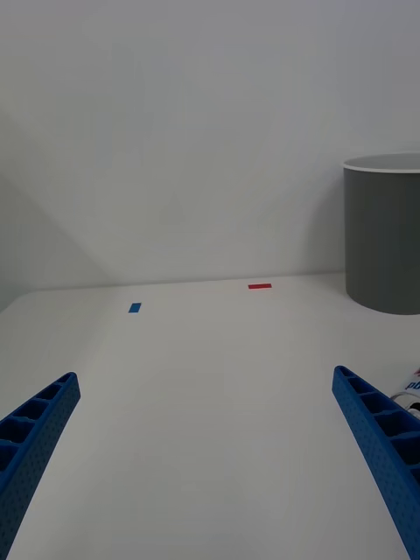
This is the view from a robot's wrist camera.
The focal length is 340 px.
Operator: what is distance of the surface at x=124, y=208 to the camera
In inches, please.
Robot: Looks like 26.6 inches.
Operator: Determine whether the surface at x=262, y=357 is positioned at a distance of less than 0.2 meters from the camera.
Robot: No
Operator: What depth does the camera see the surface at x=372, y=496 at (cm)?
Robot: The camera is 29.0 centimeters from the surface at x=372, y=496.
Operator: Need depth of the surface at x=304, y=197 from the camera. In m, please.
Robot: Maybe 0.655 meters.
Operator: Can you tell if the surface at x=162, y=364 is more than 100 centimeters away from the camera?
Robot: No
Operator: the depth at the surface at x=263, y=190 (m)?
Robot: Around 0.652 meters.
